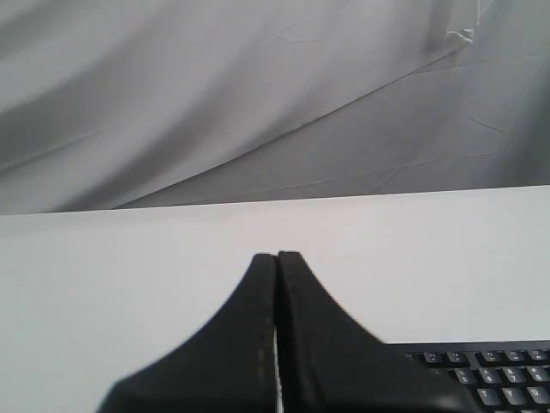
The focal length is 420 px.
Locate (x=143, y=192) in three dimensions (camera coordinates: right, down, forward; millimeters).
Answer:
(-236, 9, 774)

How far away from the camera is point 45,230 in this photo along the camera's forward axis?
469 millimetres

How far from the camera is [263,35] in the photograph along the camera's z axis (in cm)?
64.1

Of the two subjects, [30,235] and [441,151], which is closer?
[30,235]

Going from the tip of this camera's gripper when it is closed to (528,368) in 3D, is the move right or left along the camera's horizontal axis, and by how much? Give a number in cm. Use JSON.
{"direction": "right", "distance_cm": 12.9}

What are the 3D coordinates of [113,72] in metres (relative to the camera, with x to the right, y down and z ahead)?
(-0.253, -0.182, 0.676)

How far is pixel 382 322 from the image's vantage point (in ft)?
0.934

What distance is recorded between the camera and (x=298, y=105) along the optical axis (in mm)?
690

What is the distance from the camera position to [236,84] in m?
0.676

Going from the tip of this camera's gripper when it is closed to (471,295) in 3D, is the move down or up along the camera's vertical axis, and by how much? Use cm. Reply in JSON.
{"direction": "down", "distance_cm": 4.3}

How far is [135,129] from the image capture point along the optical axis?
722mm

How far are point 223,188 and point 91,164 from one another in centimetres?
23.2

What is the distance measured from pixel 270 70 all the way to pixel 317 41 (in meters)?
0.084

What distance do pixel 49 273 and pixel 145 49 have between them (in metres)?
0.389

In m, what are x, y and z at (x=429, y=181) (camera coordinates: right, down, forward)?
(0.277, -0.011, 0.754)

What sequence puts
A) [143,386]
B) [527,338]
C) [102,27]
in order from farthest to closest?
1. [102,27]
2. [527,338]
3. [143,386]

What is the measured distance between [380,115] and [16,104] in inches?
23.44

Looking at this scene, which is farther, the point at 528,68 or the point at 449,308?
the point at 528,68

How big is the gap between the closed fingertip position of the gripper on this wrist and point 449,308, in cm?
21.0

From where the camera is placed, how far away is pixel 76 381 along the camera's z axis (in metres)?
0.290

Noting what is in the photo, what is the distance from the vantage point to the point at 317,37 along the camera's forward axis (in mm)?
638

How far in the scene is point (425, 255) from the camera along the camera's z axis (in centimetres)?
34.0

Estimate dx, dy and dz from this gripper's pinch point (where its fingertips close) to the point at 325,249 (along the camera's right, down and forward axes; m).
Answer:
(0.044, 0.023, 0.249)

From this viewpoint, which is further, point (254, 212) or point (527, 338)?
point (254, 212)

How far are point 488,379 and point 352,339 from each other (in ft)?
0.614

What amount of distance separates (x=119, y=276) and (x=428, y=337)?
0.265 meters

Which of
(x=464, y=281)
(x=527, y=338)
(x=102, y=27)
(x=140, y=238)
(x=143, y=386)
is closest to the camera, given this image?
(x=143, y=386)
